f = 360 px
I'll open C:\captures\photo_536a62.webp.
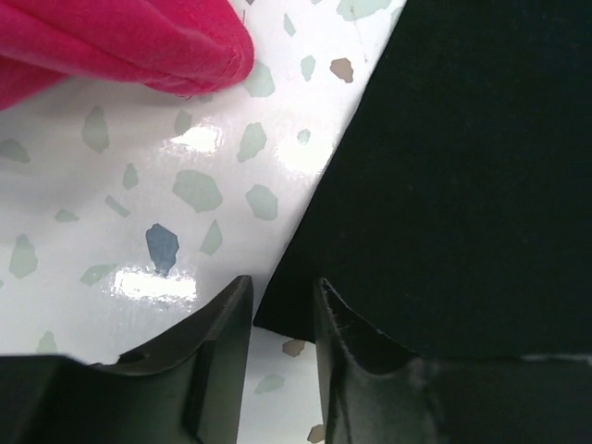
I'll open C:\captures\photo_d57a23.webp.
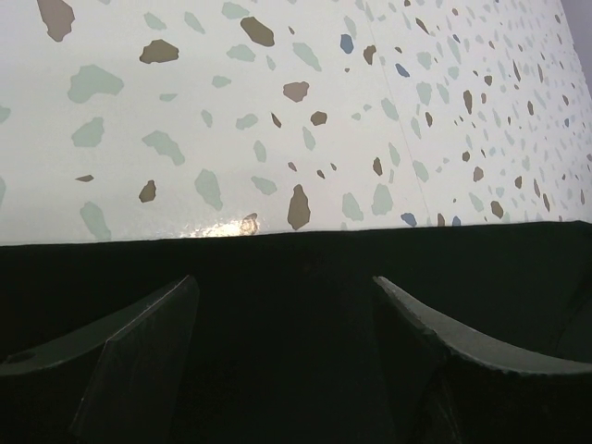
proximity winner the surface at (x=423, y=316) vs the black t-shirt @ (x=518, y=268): the surface at (x=423, y=316)
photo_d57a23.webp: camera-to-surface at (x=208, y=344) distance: 6.1 inches
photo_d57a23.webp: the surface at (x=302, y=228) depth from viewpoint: 7.6 inches
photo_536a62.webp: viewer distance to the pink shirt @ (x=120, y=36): 3.2 inches
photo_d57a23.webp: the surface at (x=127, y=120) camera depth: 6.0 inches
